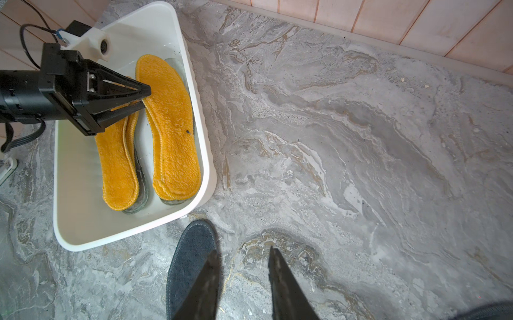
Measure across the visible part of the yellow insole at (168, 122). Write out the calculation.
True span ≈ 22.5 cm
Edges: (158, 57), (181, 199)
Span in the image = √((181 - 158)² + (199 - 57)²) = 144 px
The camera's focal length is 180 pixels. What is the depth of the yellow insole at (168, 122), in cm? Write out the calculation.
Distance from the camera = focal length · true span / span in the image = 180 · 22.5 / 144 = 28.1 cm
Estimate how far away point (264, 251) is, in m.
0.255
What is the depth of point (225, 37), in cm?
35.5
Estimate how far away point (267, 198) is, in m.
0.271
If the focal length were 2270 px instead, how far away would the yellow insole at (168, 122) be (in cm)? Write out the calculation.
Distance from the camera = focal length · true span / span in the image = 2270 · 22.5 / 144 = 354.7 cm
